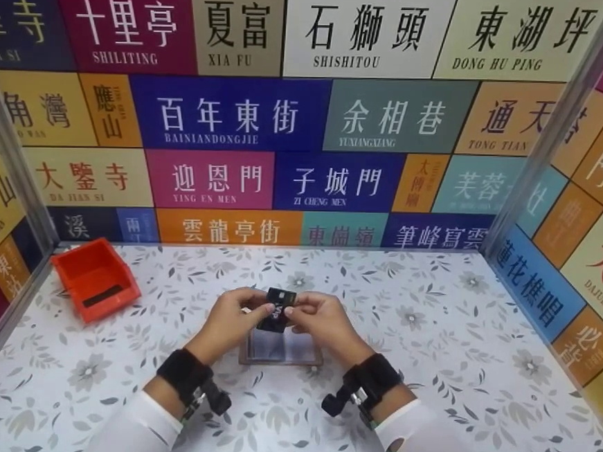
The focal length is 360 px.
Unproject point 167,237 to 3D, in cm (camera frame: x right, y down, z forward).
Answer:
(-37.2, 3.3, 97.6)

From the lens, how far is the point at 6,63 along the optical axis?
2.223ft

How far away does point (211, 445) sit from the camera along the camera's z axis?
567 millimetres

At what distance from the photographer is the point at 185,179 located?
2.903ft

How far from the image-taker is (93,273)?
2.563 ft

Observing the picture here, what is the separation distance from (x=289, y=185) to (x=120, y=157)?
41.6 centimetres

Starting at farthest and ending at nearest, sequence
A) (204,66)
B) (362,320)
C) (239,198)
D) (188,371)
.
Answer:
(239,198) → (362,320) → (204,66) → (188,371)

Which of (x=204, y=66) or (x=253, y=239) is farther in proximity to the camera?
(x=253, y=239)

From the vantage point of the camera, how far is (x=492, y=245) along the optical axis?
1.07m

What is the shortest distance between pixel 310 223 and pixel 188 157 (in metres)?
0.36

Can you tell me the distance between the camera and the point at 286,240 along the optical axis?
39.94 inches

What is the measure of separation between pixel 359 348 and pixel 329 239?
0.46 metres

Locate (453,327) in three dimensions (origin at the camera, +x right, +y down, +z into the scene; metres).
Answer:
(0.324, 0.220, 0.829)

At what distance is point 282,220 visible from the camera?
0.98 m

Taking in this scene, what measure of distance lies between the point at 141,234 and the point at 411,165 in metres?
0.73

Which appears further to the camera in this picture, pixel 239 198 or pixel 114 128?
pixel 239 198

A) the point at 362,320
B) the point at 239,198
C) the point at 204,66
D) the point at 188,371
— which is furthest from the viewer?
the point at 239,198

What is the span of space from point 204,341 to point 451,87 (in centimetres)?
71.0

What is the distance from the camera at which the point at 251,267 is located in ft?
2.97

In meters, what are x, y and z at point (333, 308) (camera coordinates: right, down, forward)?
(0.054, 0.143, 0.642)

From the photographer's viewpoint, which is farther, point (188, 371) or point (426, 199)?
point (426, 199)

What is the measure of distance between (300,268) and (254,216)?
188 millimetres

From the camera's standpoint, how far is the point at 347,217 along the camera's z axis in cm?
100.3
